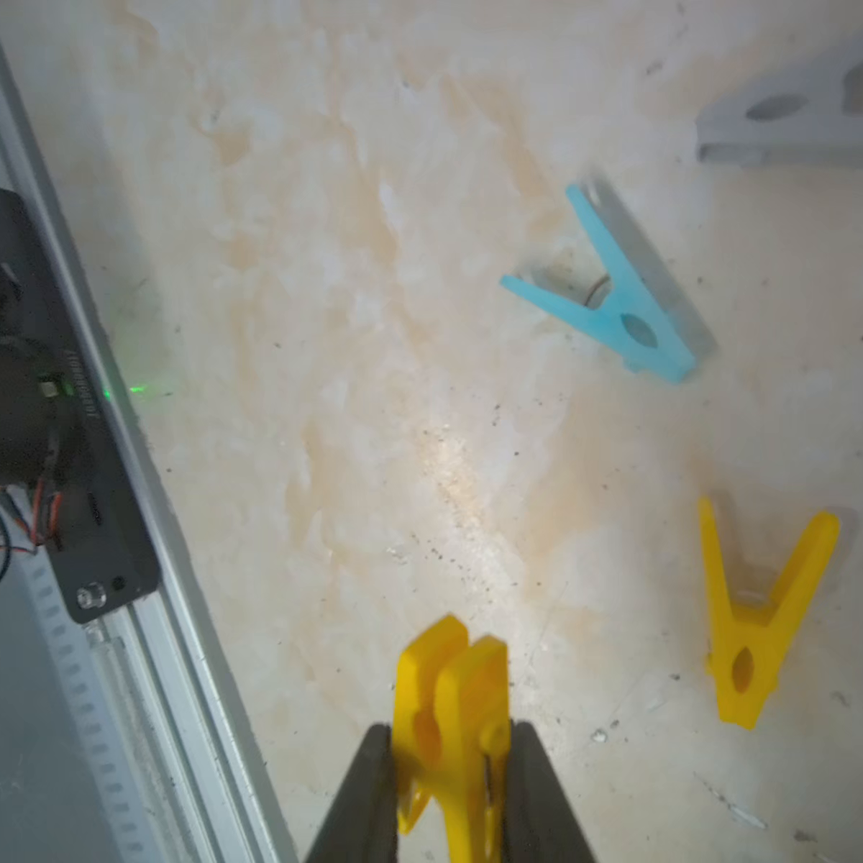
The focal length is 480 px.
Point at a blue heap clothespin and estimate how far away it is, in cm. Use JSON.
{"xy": [631, 325], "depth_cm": 13.3}
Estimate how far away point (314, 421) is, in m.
0.192
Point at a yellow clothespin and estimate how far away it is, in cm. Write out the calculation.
Position in the image: (449, 738)
Edge pixels: (392, 733), (510, 744)
Size in the image = √((510 − 392)² + (744 − 733)²) = 119 px
Physical size ≈ 2.0 cm
Depth = focal length × physical size ÷ size in the image = 480 × 2.0 ÷ 119 = 8.1 cm
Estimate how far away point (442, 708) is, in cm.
7.7
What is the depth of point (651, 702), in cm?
14.8
